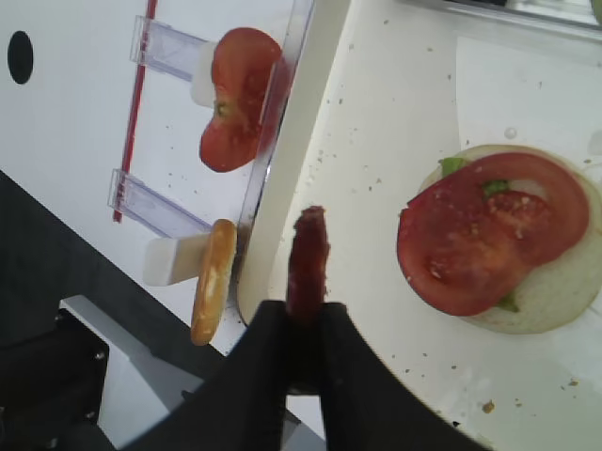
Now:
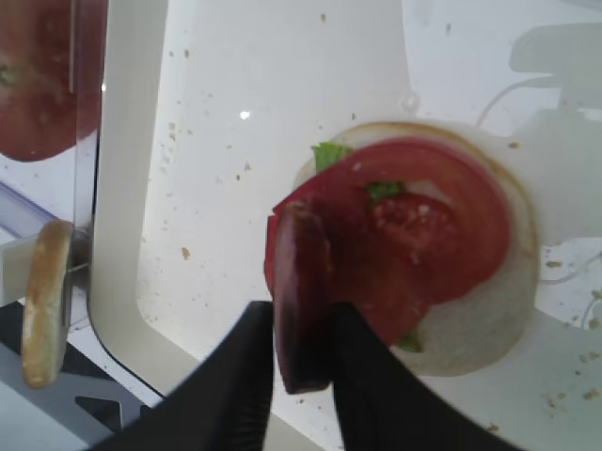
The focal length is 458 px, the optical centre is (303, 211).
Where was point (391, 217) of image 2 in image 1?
[501, 206]
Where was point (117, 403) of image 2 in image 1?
hidden
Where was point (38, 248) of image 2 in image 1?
[217, 234]
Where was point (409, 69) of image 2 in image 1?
[512, 110]
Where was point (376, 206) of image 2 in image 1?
[490, 198]
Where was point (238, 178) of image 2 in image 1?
[370, 188]
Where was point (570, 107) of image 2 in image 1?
out of view
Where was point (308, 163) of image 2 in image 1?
[433, 173]
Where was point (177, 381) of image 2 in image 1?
hidden
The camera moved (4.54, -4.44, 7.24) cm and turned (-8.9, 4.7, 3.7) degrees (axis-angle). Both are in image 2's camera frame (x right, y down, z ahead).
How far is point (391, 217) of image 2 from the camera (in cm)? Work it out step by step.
Same point in image 1: (501, 206)
Lens distortion: small
Corrected for the turn = (501, 206) rotated by (8.9, -4.7, -3.7) degrees = (458, 124)
Disparity in y = 124 - 217 = -93 px
Pixels from centre = 124 - 211 = -87 px
Depth = (focal length · move down - pixels from centre · move ahead) / disparity = (458 · (-4.44) - (-87) · 7.24) / (-93) = (-2033.52 - (-629.88)) / (-93) = -1403.64 / (-93) = 15.1 cm
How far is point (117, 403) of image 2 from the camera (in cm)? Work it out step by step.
Same point in image 1: hidden, so can't triangulate
Depth by eye ≈ 42.7 cm
